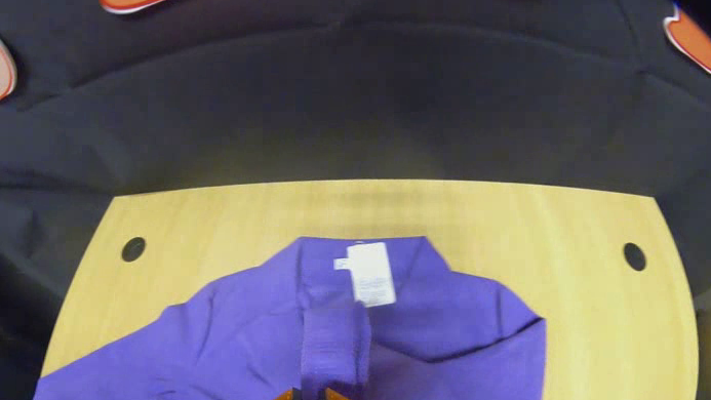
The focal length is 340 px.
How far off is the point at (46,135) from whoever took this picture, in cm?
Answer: roughly 32.5 cm
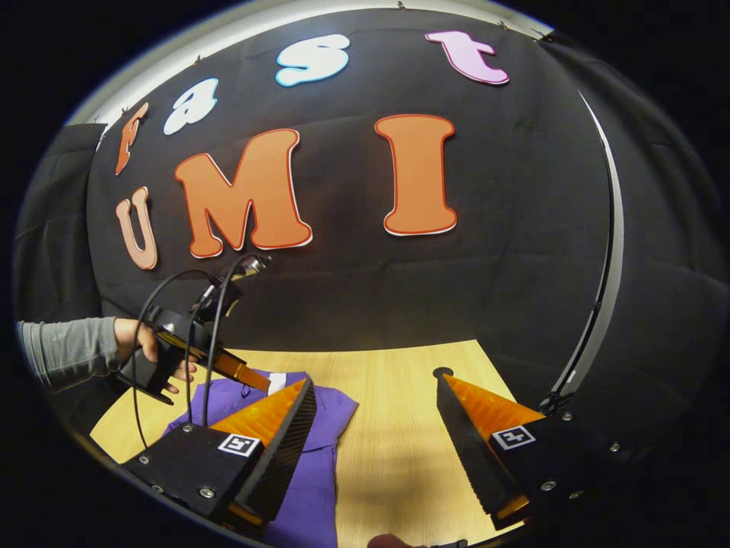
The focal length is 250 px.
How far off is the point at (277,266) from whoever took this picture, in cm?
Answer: roughly 55.1 cm
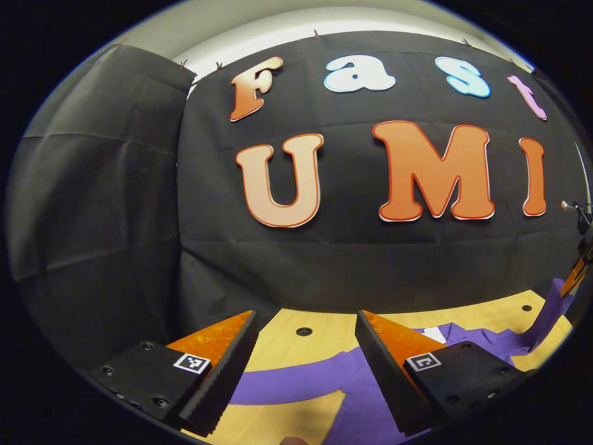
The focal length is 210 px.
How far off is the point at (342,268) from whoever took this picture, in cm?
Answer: roughly 63.3 cm
